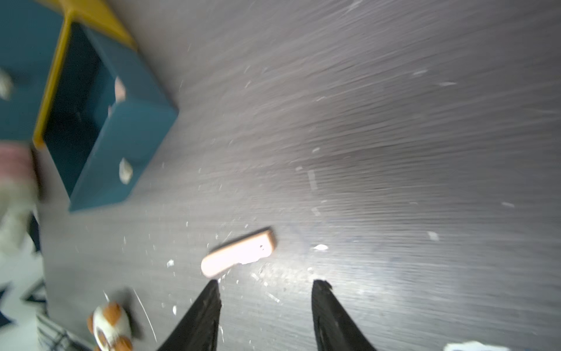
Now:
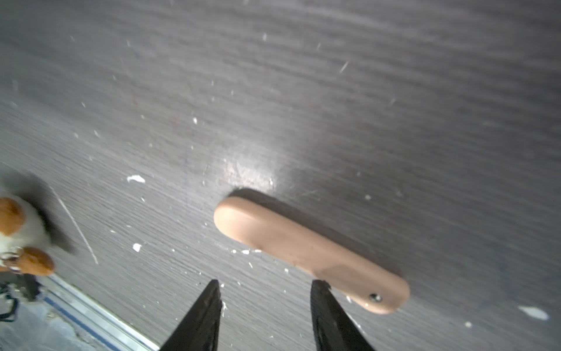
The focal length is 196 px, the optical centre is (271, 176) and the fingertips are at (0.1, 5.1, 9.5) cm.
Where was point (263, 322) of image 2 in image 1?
[241, 330]
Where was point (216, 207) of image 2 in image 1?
[202, 260]
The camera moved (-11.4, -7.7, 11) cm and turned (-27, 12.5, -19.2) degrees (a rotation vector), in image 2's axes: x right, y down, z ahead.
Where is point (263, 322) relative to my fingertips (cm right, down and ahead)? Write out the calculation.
In image 1: (241, 330)
Lens distortion: small
Corrected for the turn = (241, 330) rotated by (27, -12.5, 19.2) degrees = (176, 200)
Parallax in y = 200 - 322 = -122 px
Pixels from centre = 200 - 176 = 24 px
Depth = (focal length * move down - pixels from centre * move ahead) / parallax = (196 * (-7.7) - 24 * 11) / (-122) = (-1509.2 - 264) / (-122) = -1773.2 / (-122) = 14.5 cm
Right of the camera ~ -0.6 cm
Down from the camera ~ 10.0 cm
Offset = (right, down, depth) - fingertips = (-0.6, 10.0, 14.5) - (0.1, 5.1, 9.5) = (-0.7, 4.9, 5.0) cm
Between the fingers? no
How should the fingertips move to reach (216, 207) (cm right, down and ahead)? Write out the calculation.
In image 1: (202, 260)
Lens distortion: small, but non-square pixels can throw off triangulation
Depth ~ 11.0 cm
Right of the camera = (x - centre x) * depth / focal length = (216 - 271) * 11.0 / 196 = -3.1 cm
Down from the camera = (y - centre y) * depth / focal length = (207 - 176) * 11.0 / 196 = 1.7 cm
Offset = (right, down, depth) - fingertips = (-3.1, 1.7, 11.0) - (0.1, 5.1, 9.5) = (-3.2, -3.4, 1.5) cm
Between the fingers? no
